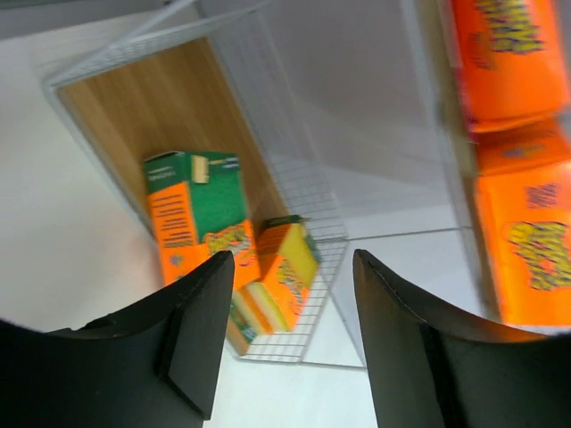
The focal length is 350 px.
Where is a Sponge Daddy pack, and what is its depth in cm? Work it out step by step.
Position in the image: (197, 201)
Edges: (154, 230), (247, 211)
Span in pixels = sqrt((247 - 154)**2 + (230 - 211)**2) = 95 px
Real span ~ 7.9 cm
Depth = focal length * real span / span in pixels = 350 * 7.9 / 95 = 29.1 cm
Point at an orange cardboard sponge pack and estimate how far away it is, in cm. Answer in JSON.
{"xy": [524, 162], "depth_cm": 15.6}
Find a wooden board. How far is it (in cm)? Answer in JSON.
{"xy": [167, 102], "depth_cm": 31.5}
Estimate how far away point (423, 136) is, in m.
0.420
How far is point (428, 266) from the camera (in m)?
0.520
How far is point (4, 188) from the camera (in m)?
0.210
